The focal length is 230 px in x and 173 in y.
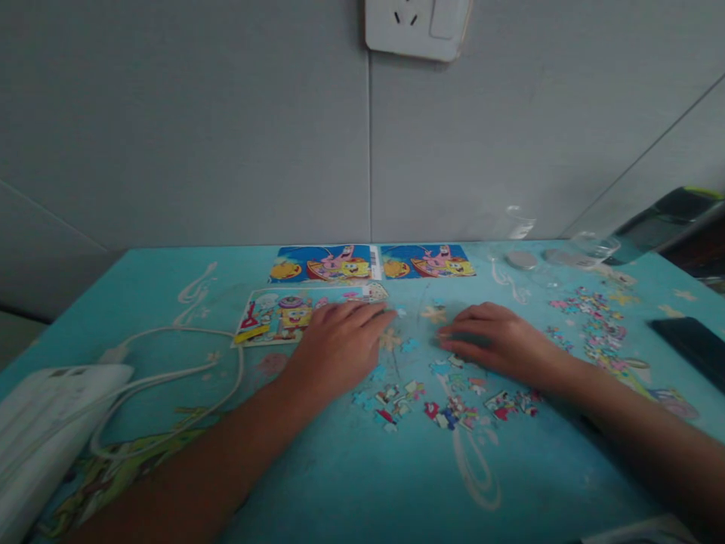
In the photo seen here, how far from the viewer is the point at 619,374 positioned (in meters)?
0.234

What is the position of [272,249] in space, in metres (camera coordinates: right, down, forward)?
(-0.145, -0.049, 0.421)

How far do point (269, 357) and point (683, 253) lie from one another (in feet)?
3.070

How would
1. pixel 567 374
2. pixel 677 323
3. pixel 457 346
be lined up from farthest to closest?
pixel 677 323
pixel 457 346
pixel 567 374

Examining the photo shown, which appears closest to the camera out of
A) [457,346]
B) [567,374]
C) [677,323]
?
[567,374]

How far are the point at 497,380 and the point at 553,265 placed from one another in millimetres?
295

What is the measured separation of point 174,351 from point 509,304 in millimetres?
425

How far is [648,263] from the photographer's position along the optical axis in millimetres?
376

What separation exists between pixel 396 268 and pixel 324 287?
4.62 inches

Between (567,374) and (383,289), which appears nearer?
(567,374)

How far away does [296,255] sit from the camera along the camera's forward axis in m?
0.409

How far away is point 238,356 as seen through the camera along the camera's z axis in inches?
11.27

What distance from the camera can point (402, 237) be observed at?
42.3cm

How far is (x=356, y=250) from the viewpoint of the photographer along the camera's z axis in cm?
40.9

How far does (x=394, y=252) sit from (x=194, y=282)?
295 mm

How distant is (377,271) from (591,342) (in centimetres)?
32.8

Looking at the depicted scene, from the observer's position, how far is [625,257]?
1.184 feet

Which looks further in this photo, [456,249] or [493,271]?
[456,249]

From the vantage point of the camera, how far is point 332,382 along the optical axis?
0.216 m

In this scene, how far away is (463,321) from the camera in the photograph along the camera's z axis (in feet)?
0.832

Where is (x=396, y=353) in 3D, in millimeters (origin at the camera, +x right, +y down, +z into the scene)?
(41, 128, 275)

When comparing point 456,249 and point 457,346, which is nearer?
point 457,346

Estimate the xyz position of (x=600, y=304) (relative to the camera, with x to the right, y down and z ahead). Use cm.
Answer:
(37.5, 6.8, 31.0)
